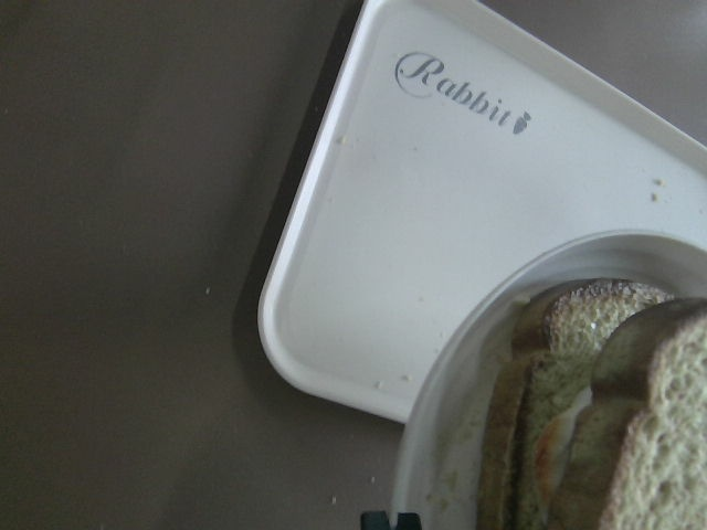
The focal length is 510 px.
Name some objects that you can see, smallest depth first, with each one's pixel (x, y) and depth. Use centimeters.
1. bread sandwich: [597, 415]; 14.2 cm
2. white tray: [454, 148]; 28.1 cm

